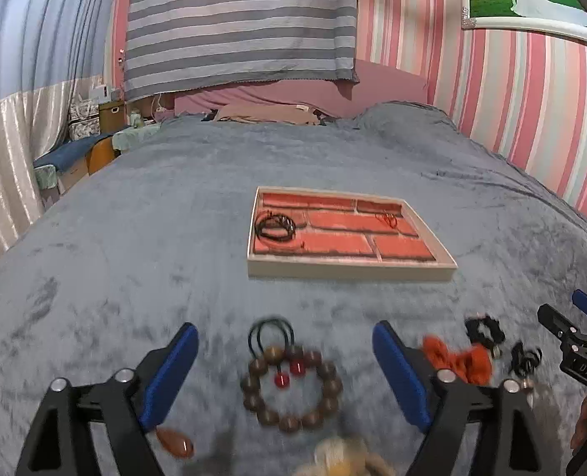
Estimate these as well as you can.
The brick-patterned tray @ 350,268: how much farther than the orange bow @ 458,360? That's about 13.4 cm.
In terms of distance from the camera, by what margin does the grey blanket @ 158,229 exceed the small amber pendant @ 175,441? Estimated 27.0 cm.
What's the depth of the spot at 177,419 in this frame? Around 17.0 cm.
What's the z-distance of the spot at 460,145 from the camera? Around 109.9 cm.
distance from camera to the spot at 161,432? Around 15.3 cm.
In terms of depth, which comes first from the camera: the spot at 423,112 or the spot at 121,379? It looks like the spot at 121,379 is nearer.
